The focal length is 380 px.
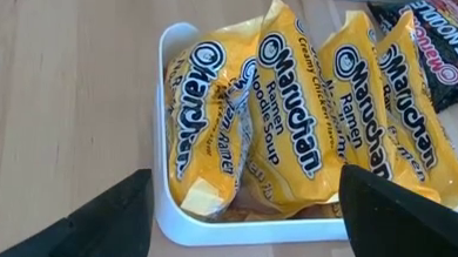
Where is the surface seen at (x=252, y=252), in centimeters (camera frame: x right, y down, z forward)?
(1.7, 9.0, 27.8)

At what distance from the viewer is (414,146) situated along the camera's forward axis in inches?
9.65

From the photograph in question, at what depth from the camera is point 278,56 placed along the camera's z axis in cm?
24.8

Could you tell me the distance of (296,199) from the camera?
225mm

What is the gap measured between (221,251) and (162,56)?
14.1cm

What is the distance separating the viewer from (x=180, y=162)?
19.2cm

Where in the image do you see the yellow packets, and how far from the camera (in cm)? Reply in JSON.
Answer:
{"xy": [303, 127], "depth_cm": 22.4}

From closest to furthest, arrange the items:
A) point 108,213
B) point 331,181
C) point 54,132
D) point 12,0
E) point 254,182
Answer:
point 108,213 → point 331,181 → point 254,182 → point 54,132 → point 12,0

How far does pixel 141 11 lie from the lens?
1.168 feet

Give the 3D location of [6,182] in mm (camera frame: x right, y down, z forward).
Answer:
(-149, 36, 247)

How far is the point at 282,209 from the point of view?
23.6cm

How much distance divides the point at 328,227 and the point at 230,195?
0.259 ft

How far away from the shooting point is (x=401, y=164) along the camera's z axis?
21.4cm

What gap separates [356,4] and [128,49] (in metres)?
0.285

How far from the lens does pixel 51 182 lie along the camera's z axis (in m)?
0.257

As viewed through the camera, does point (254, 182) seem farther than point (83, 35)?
No

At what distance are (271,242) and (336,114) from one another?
0.331 feet

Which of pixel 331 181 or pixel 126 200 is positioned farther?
pixel 331 181
